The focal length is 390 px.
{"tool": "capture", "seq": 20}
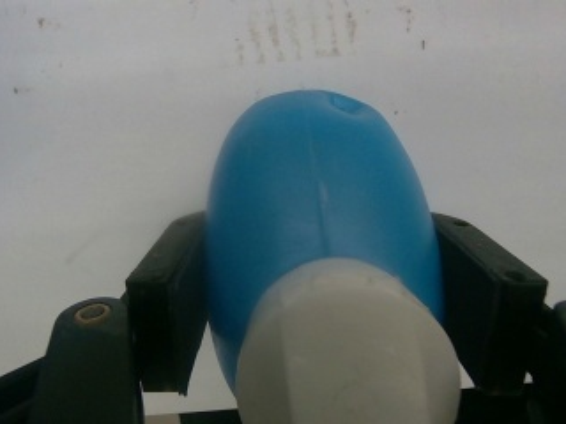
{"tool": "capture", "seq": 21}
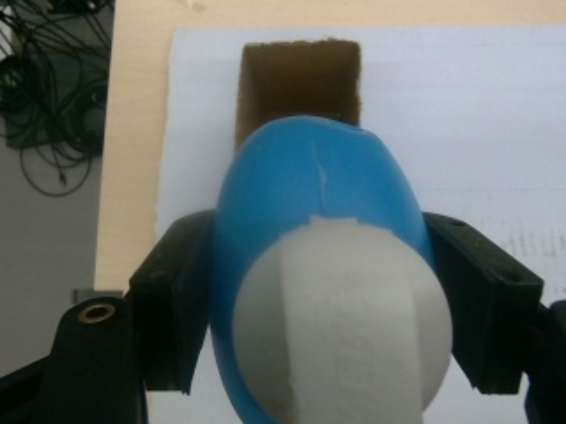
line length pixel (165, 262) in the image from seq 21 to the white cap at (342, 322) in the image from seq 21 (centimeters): 3.8
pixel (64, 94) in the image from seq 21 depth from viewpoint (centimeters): 126.5
